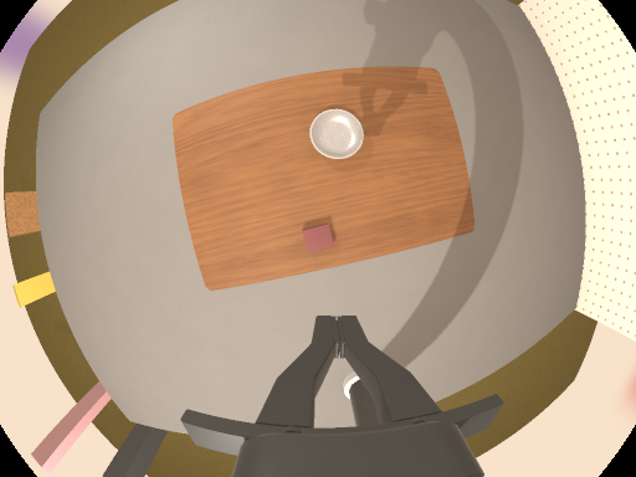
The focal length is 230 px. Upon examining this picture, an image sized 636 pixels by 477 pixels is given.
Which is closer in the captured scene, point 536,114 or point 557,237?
point 536,114

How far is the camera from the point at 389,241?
36.9 cm

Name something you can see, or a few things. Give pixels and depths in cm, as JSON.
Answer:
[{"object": "bowl", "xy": [337, 133], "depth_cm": 33.5}, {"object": "block", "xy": [318, 237], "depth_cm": 34.5}]

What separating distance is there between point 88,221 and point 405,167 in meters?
0.679

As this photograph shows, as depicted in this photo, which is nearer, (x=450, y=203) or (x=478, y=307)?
(x=450, y=203)

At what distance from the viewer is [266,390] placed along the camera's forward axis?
41.1cm

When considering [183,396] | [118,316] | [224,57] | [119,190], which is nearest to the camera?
[224,57]

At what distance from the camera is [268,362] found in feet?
1.307

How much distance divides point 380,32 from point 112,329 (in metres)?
0.903

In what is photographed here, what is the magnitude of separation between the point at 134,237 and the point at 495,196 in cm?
72.7

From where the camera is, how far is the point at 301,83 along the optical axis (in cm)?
32.2

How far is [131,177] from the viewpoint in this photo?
1.088ft

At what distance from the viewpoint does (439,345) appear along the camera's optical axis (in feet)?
1.347

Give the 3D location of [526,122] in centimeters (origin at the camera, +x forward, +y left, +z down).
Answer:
(34.1, -50.6, -28.3)

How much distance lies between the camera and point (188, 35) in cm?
28.8

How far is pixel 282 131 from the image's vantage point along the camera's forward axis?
13.18 inches

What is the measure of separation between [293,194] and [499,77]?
56.4cm

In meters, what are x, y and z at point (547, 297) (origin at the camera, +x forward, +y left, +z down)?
(0.418, -0.678, 0.175)
